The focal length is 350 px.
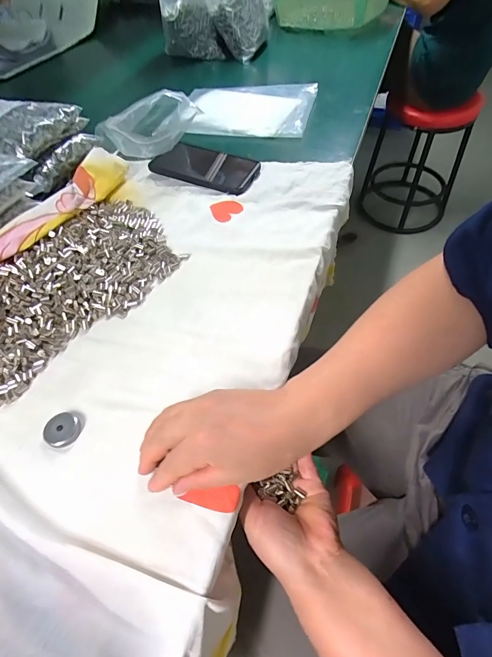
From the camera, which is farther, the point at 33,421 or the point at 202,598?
the point at 33,421

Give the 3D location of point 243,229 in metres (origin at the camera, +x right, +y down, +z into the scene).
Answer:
(-0.003, -0.130, 0.461)

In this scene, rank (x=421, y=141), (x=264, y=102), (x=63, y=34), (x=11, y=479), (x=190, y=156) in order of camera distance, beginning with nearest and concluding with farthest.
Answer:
1. (x=11, y=479)
2. (x=190, y=156)
3. (x=264, y=102)
4. (x=63, y=34)
5. (x=421, y=141)

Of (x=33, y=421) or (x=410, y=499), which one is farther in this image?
(x=410, y=499)

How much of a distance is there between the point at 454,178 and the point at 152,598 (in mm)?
1708

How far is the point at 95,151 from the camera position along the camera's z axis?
1.726 feet

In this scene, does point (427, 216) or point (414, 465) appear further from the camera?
point (427, 216)

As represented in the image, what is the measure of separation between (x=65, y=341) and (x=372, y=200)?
1.508 m

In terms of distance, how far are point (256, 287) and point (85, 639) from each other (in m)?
0.321

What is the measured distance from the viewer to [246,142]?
1.983ft

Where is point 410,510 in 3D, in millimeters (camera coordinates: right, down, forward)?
(179, 198, 380)

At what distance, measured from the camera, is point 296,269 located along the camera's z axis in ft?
1.343

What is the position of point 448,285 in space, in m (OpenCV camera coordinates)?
(0.156, -0.033, 0.270)

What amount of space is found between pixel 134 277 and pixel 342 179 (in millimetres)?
327

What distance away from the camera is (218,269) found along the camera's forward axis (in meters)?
0.420

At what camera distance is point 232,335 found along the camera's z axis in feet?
1.175

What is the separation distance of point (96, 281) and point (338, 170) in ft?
1.241

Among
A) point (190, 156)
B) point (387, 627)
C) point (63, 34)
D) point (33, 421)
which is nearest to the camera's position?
point (387, 627)

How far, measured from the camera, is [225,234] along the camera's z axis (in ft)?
1.501

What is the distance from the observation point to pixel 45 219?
0.448m

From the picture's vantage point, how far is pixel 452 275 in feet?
0.879

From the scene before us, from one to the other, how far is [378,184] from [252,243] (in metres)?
1.613

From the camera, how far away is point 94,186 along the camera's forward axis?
19.80 inches
